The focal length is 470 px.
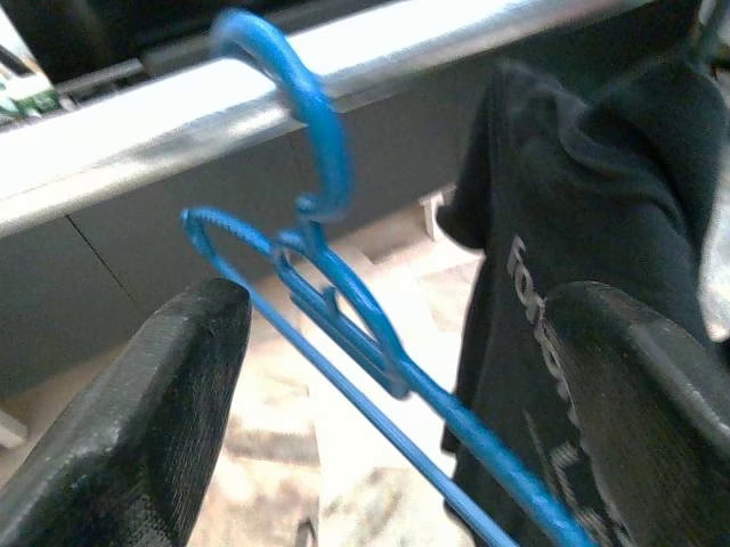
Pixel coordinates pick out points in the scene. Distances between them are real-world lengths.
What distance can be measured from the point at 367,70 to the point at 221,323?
7.9cm

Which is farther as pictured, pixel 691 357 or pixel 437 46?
pixel 437 46

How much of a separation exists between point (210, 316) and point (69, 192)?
0.201 ft

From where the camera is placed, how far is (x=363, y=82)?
124 millimetres

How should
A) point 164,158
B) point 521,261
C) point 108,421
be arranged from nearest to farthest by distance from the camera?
point 108,421, point 164,158, point 521,261

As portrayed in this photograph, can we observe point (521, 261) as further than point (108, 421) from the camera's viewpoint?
Yes

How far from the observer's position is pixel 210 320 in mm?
77

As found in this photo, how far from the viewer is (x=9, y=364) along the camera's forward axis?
84.9cm

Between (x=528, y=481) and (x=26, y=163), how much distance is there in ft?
0.492

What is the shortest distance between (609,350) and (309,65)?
9.5 centimetres

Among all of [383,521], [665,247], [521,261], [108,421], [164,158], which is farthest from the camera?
[383,521]

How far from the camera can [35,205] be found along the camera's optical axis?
0.357 feet

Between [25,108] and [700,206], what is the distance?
3.689ft

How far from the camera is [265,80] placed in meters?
0.109

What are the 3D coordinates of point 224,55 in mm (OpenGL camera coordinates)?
(-34, 51, -109)

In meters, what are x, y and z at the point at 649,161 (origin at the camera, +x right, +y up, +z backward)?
(0.113, 0.045, -0.185)

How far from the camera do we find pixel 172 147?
11.1 cm

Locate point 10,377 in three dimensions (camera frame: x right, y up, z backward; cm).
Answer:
(-67.2, -19.8, -86.5)

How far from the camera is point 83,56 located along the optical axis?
2.826ft

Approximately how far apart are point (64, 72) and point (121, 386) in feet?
3.411

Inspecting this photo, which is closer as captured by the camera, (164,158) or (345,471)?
(164,158)

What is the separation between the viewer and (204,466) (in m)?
0.076

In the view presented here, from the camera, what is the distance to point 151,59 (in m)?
0.829
